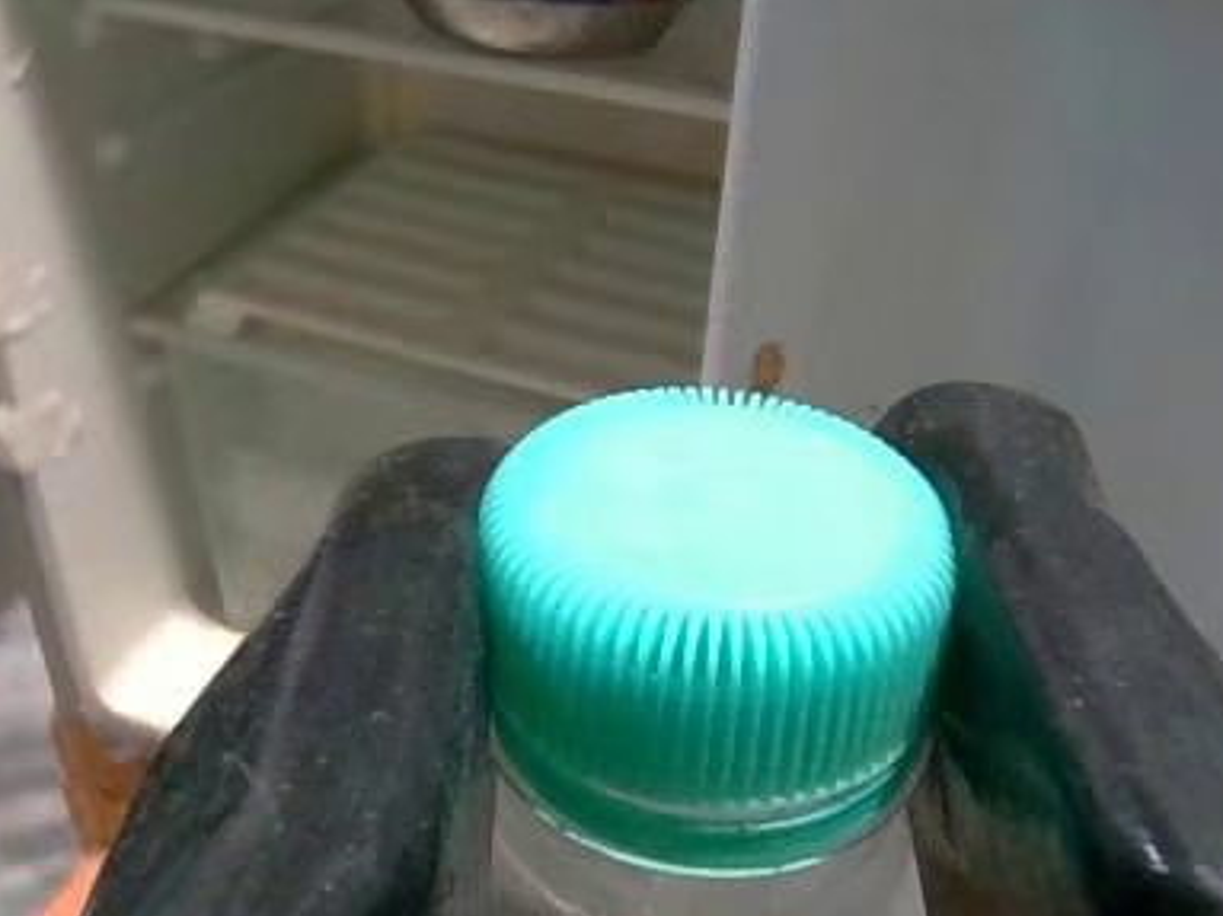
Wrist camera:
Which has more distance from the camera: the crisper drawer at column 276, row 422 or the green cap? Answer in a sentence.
Out of the green cap and the crisper drawer at column 276, row 422, the one further from the camera is the crisper drawer.
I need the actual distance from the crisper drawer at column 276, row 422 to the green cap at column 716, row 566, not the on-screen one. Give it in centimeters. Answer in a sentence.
The direct distance between the crisper drawer at column 276, row 422 and the green cap at column 716, row 566 works out to 68 centimetres.
